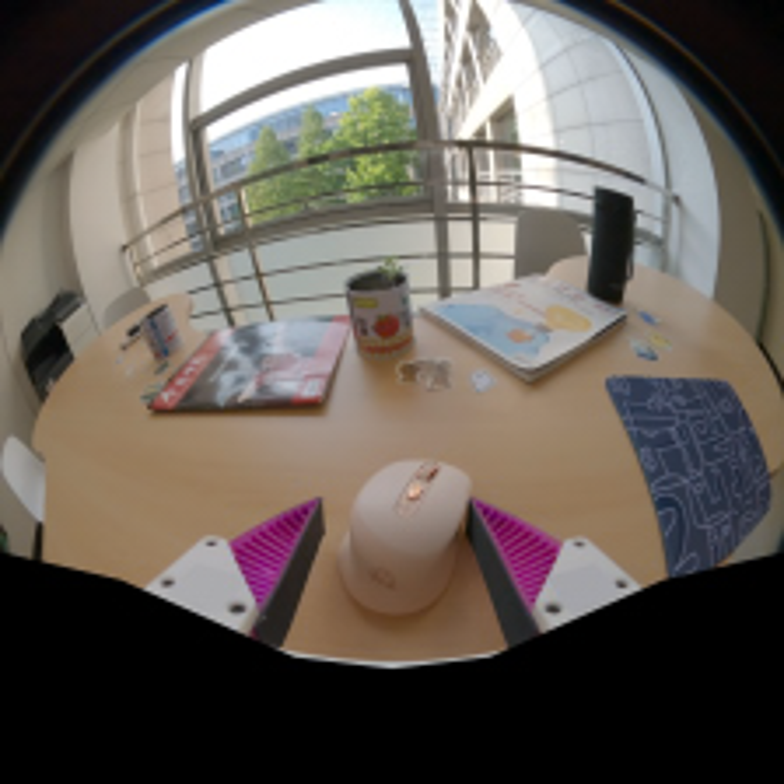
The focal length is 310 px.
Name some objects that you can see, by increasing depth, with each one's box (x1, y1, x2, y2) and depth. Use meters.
- small sticker: [472, 371, 494, 392]; 0.309 m
- tin can: [346, 270, 413, 357]; 0.322 m
- red and black magazine: [150, 315, 350, 413]; 0.366 m
- black cylindrical speaker: [588, 189, 634, 304]; 0.402 m
- tin can: [140, 304, 182, 360]; 0.435 m
- grey chair: [514, 206, 588, 276]; 1.017 m

